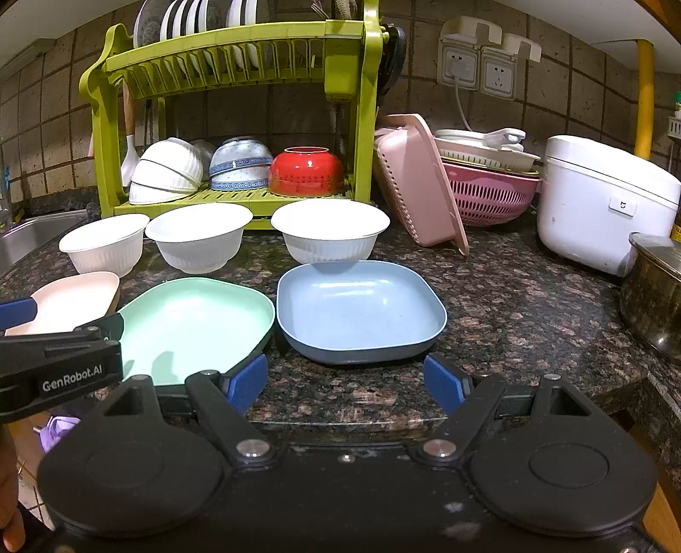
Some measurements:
1. If I'm looking through this camera, how far away is the surface at x=467, y=150? Reply in plain English.
17.3 inches, roughly.
2. Which is nearer to the camera, would you say: the blue plate at pixel x=362, y=311 or the surface at x=180, y=347? Reply in plain English.
Should be the surface at x=180, y=347.
3. Which of the surface at x=319, y=215 or the counter at pixel x=511, y=305 is the shorter distance from the camera? Reply in plain English.
I'd say the counter at pixel x=511, y=305.
